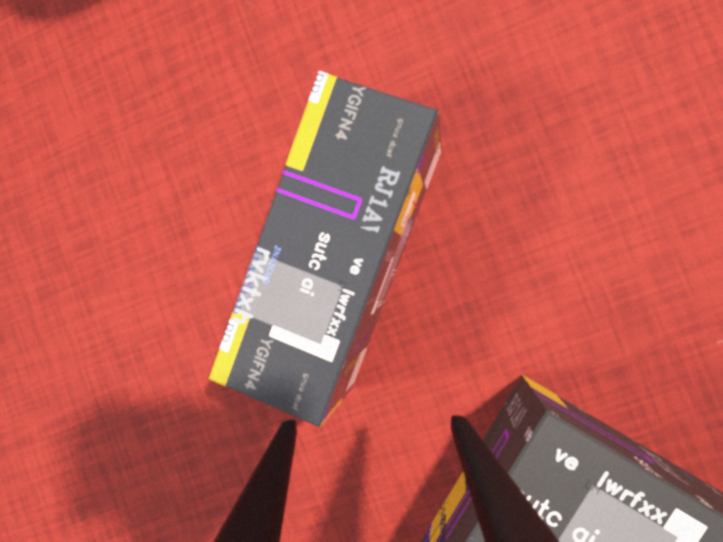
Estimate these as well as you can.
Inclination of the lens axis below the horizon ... 80 deg
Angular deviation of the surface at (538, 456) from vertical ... 90 deg
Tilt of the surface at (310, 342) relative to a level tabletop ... 0 deg
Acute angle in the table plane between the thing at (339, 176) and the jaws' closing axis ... 68 deg
